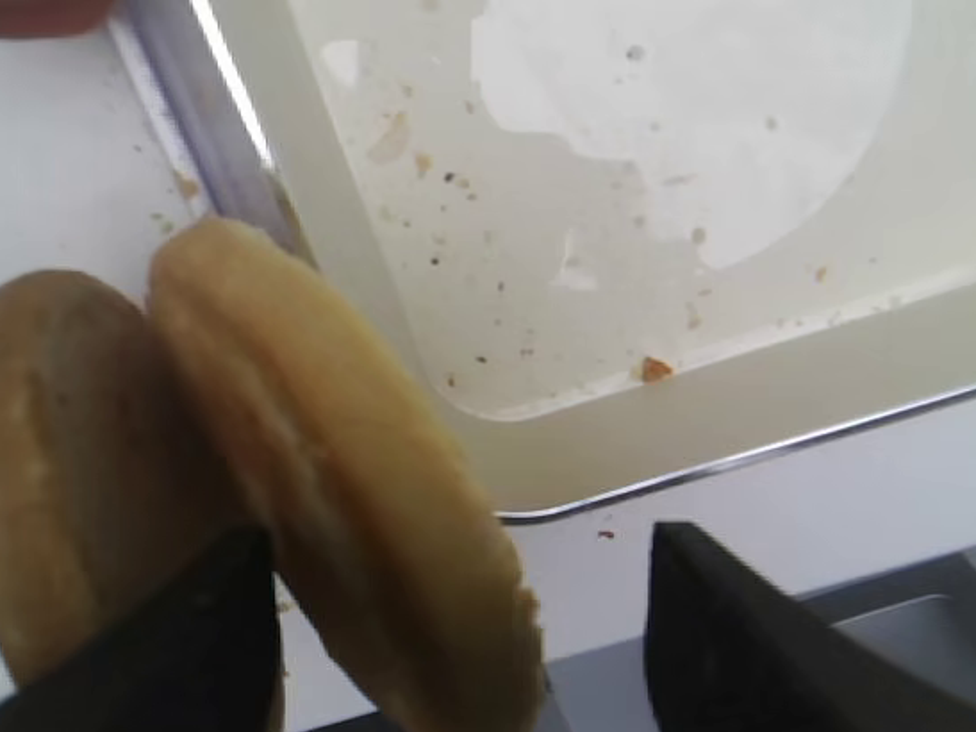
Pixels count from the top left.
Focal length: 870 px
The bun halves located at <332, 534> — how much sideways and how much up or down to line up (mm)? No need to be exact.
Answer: 16 left, then 16 up
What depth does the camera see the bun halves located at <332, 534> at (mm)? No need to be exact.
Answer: 104
